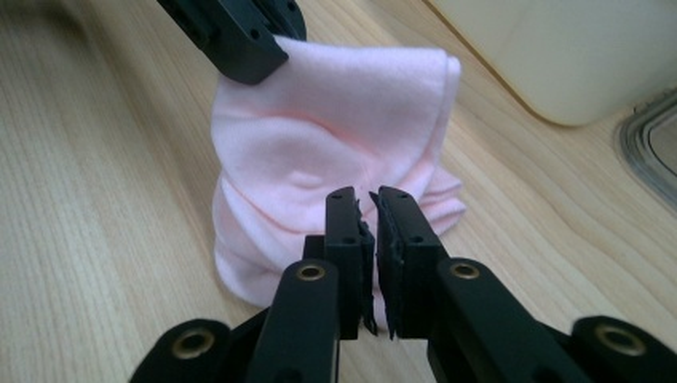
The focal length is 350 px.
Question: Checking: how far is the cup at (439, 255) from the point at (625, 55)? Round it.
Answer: I can't spot any cup.

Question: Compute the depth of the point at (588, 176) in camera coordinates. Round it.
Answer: 7 in

